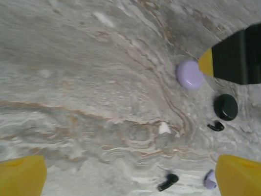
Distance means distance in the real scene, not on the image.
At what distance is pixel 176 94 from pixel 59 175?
204mm

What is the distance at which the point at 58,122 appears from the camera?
217 millimetres

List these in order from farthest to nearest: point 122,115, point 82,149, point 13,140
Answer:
point 122,115 → point 82,149 → point 13,140

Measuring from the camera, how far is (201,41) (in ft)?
1.20

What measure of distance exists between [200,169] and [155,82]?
157 mm

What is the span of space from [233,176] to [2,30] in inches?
9.57

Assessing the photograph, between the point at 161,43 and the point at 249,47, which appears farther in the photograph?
the point at 161,43

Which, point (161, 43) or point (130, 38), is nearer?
point (130, 38)

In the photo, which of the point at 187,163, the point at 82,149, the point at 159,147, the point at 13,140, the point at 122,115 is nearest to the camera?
the point at 13,140

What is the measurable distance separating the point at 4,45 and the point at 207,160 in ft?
1.08

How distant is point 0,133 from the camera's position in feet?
0.62

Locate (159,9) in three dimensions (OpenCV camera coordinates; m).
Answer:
(0.050, -0.151, 0.325)

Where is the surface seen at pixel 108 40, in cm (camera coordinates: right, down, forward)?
(-3.1, -8.0, 26.6)

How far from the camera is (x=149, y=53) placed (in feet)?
0.98

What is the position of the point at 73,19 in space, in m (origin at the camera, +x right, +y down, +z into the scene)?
(-0.074, -0.102, 0.245)

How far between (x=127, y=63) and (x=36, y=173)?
211 millimetres

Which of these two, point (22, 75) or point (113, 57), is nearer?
point (22, 75)

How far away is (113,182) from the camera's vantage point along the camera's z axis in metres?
0.24

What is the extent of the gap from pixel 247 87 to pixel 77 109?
0.37 meters

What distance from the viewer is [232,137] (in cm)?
36.1

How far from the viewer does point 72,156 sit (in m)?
0.22

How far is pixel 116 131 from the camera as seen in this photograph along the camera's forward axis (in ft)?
0.82

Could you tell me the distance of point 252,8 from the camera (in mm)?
490
